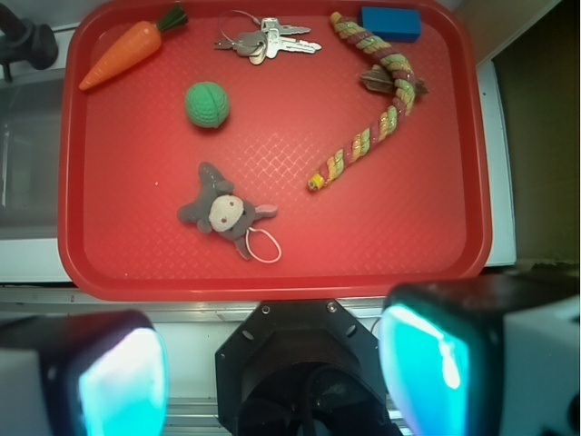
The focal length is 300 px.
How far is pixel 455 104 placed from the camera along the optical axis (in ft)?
0.93

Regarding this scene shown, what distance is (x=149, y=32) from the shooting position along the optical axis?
0.27 m

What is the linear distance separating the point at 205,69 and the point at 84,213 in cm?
17.7

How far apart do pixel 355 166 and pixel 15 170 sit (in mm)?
341

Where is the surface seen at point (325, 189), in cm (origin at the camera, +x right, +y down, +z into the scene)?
(4.5, -3.0, 27.5)

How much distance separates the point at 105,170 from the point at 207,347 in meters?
0.19

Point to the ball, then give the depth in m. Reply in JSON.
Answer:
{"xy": [206, 104], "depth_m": 0.251}

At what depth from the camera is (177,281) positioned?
26.6cm

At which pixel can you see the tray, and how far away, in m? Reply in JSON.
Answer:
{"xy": [436, 246], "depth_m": 0.274}

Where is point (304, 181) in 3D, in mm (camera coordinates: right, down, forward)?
(26, -38, 275)

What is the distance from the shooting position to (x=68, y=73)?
0.881ft

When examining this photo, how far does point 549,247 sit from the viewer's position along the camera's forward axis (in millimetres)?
253

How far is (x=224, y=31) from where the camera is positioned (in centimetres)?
28.1

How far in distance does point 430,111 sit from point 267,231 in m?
0.20

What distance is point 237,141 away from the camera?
276 millimetres

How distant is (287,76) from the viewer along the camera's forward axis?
28.1cm
